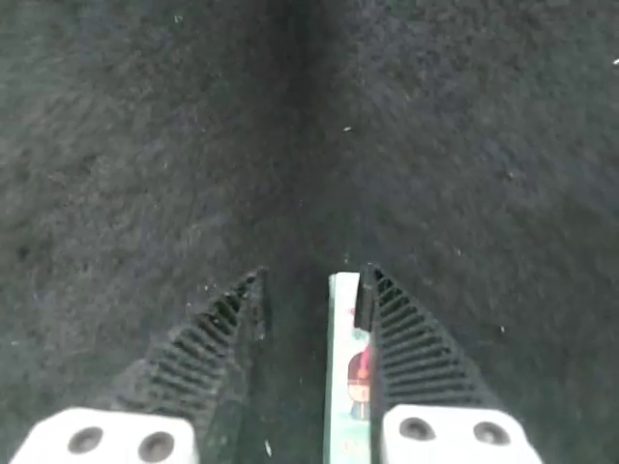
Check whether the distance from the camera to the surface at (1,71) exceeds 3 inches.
yes
